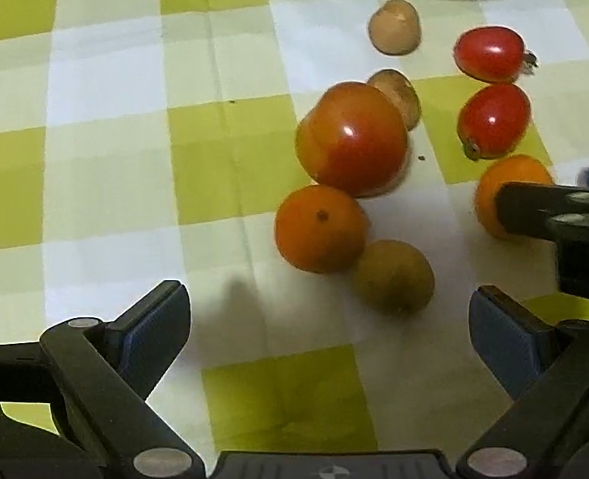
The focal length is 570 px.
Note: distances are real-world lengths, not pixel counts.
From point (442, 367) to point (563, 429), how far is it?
138 mm

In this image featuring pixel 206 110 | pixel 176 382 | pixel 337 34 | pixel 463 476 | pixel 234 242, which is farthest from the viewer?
pixel 337 34

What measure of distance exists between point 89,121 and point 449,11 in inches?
7.39

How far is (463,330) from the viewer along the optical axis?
0.688ft

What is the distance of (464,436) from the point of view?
19.4cm

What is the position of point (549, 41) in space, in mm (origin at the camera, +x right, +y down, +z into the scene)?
(136, -103, 267)

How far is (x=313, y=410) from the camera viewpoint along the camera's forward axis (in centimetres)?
19.5

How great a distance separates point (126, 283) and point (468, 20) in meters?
0.210

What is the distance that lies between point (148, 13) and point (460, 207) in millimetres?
175

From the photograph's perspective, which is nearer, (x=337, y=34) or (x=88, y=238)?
(x=88, y=238)

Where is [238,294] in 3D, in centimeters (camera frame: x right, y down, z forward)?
(-2.1, 2.1, 21.0)

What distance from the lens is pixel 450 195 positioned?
0.761 ft

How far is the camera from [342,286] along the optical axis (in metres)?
0.214

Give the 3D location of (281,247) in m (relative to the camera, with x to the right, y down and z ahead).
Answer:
(-0.004, 0.003, 0.204)

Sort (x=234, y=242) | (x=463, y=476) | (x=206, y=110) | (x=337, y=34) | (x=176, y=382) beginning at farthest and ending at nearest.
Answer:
(x=337, y=34) → (x=206, y=110) → (x=234, y=242) → (x=176, y=382) → (x=463, y=476)

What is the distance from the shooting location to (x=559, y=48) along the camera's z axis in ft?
0.870

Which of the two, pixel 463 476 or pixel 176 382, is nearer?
pixel 463 476

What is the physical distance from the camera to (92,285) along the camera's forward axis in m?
0.207

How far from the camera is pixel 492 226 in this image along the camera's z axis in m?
0.218

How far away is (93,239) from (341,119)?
0.348 ft

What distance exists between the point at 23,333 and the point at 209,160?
0.103 m

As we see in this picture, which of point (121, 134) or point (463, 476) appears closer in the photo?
point (463, 476)

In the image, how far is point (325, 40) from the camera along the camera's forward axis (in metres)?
0.259
